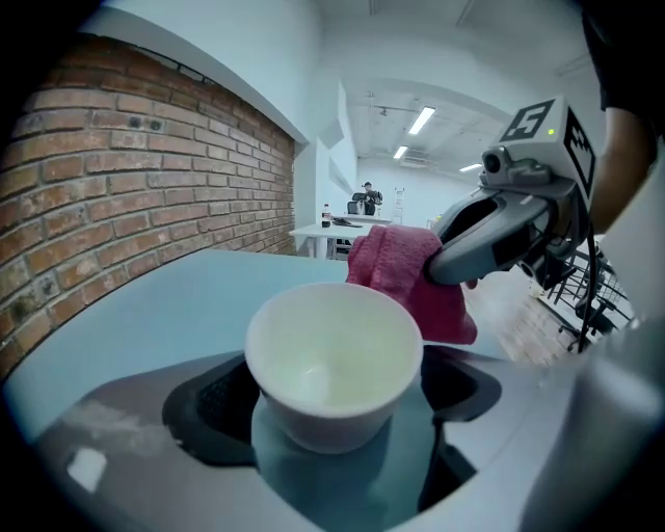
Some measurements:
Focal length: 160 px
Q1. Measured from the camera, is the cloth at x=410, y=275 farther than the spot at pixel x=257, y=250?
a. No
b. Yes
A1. a.

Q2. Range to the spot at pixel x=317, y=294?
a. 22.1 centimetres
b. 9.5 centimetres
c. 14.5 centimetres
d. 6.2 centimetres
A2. b.

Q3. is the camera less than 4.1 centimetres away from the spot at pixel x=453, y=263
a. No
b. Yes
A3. a.

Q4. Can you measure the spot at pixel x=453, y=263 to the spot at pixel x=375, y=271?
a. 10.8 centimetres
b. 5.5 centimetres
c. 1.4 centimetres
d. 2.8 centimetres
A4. b.

